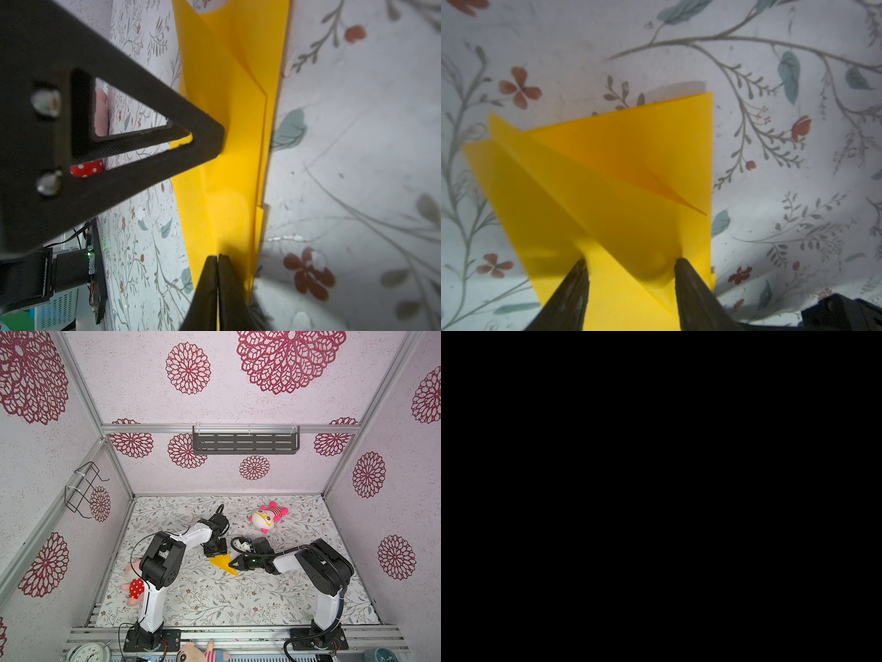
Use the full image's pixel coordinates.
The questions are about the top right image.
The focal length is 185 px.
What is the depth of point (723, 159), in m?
0.091
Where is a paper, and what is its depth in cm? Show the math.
Pixel: (614, 186)
Edge pixels: (504, 231), (711, 209)
Span in the image = sqrt((711 - 504)**2 + (231 - 209)**2) = 208 px
Actual span ~ 9.9 cm
Distance from the camera = focal length * actual span / span in the image = 185 * 9.9 / 208 = 8.8 cm
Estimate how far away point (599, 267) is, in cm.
9.5
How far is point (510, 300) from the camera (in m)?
0.094
